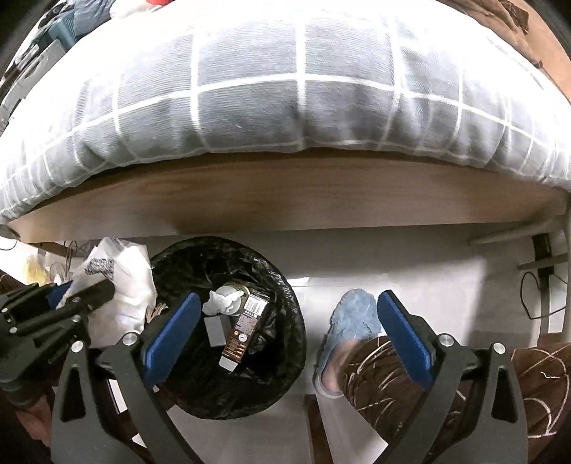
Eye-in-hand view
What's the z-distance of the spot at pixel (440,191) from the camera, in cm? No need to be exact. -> 20
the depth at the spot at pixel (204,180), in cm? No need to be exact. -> 17
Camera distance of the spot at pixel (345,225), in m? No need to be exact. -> 0.30
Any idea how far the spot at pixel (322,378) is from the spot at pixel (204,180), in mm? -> 471
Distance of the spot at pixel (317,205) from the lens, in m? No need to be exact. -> 0.23
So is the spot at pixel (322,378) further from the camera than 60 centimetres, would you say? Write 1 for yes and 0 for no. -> 0
